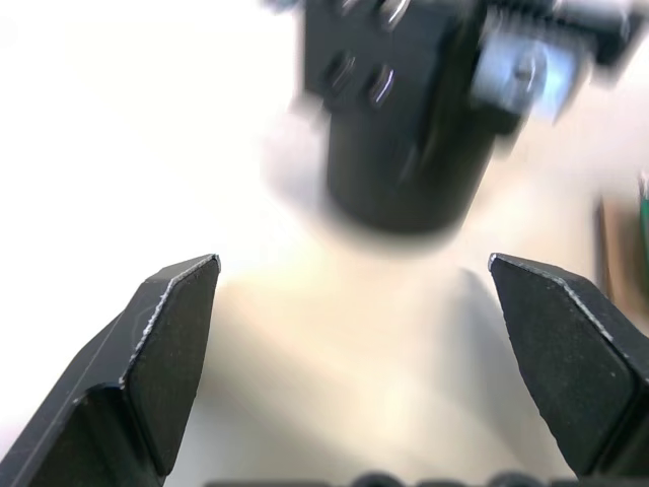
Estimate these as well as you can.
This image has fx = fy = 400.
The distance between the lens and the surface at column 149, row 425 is 61 mm.
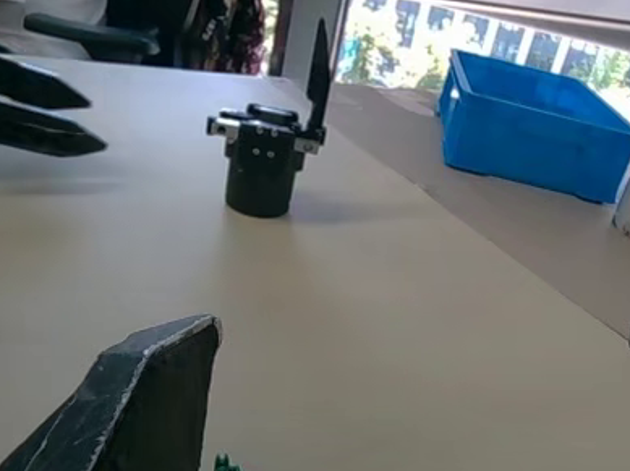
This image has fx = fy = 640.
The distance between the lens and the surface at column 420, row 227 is 469 mm.
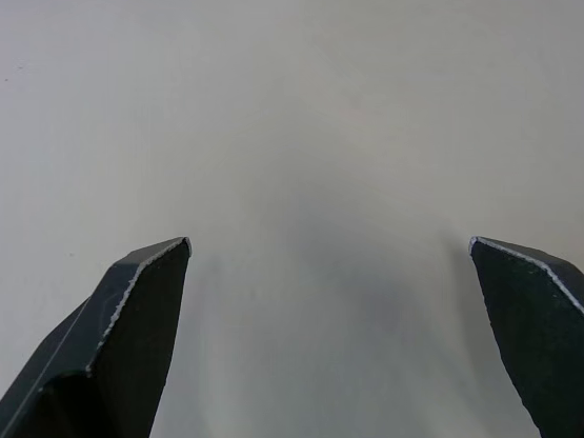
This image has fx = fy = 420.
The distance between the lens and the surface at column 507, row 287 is 84 mm.
